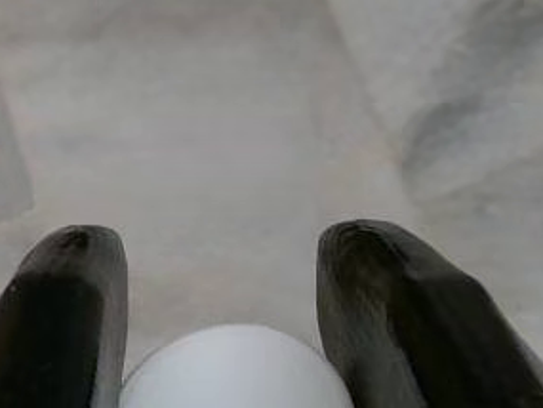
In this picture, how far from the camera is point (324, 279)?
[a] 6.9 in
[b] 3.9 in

[b]

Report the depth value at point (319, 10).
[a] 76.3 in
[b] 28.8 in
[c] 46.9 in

[b]

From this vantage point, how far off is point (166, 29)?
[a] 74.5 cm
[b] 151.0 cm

[a]

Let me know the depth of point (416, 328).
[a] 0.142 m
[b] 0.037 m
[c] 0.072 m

[c]

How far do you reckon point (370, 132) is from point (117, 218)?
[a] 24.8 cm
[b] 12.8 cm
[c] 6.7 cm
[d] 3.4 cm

[a]

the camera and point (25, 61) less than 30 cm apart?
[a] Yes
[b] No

[b]

